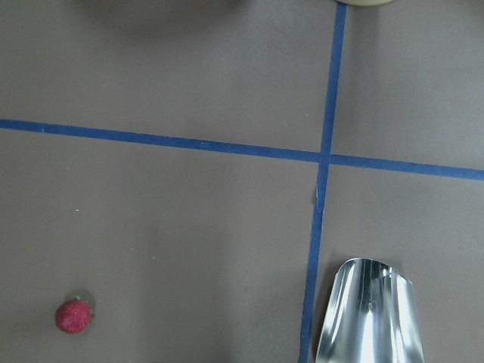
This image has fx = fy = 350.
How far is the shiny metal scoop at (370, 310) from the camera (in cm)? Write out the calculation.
True size ≈ 8.3 cm
Edges: (327, 310), (415, 310)
Size in the image = 415 - 327 = 88 px
Depth = focal length * true size / size in the image = 350 * 8.3 / 88 = 33.0 cm
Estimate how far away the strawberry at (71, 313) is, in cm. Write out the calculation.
True size ≈ 3.0 cm
Edges: (65, 303), (81, 330)
Size in the image = sqrt((81 - 65)^2 + (330 - 303)^2) = 31 px
Depth = focal length * true size / size in the image = 350 * 3.0 / 31 = 33.9 cm
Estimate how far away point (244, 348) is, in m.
0.344
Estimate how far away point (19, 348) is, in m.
0.351
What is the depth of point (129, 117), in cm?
35.3
